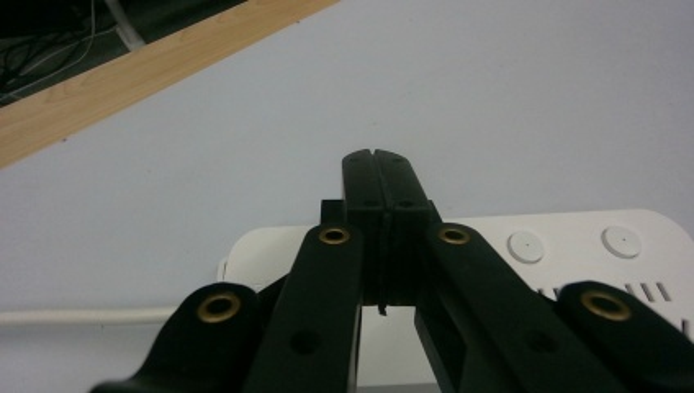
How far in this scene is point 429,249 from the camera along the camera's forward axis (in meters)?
0.07

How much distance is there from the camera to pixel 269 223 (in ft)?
0.67

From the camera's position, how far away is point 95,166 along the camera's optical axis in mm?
235

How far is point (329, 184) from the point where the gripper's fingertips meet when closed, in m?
0.11

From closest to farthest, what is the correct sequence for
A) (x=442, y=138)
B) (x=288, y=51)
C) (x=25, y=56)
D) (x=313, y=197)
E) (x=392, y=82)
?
(x=313, y=197) → (x=442, y=138) → (x=392, y=82) → (x=288, y=51) → (x=25, y=56)

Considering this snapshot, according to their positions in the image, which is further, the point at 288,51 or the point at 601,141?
the point at 288,51

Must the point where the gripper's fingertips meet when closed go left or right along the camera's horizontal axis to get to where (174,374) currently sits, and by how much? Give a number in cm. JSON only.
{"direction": "left", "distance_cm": 3.4}

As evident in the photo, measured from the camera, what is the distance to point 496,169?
22.1 cm

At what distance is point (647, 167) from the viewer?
0.22 meters

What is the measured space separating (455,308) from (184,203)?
193mm

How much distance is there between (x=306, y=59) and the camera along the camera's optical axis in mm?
292

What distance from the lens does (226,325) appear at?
0.06 m

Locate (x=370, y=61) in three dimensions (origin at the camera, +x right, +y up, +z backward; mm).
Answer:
(19, 109, -287)

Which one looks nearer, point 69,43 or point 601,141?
point 601,141

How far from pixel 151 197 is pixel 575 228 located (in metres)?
0.23

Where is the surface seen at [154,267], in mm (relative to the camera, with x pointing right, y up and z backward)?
(-104, -38, -191)

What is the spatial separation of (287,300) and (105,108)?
0.29 m

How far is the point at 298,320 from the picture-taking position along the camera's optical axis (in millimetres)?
55

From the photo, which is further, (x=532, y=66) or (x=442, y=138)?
(x=532, y=66)

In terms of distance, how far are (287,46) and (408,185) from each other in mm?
257

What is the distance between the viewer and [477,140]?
23.4cm

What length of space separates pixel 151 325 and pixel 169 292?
1.7 cm

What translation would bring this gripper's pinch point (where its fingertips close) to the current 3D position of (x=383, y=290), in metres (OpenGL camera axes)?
(-0.001, -0.021, 0.026)

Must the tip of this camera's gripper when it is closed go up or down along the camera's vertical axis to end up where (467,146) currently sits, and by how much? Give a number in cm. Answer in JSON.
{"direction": "up", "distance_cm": 3.5}

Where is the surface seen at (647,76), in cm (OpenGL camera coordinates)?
(22.6, 9.1, -26.5)

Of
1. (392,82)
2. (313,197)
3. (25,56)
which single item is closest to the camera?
(313,197)

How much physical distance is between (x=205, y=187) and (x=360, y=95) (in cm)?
12.7
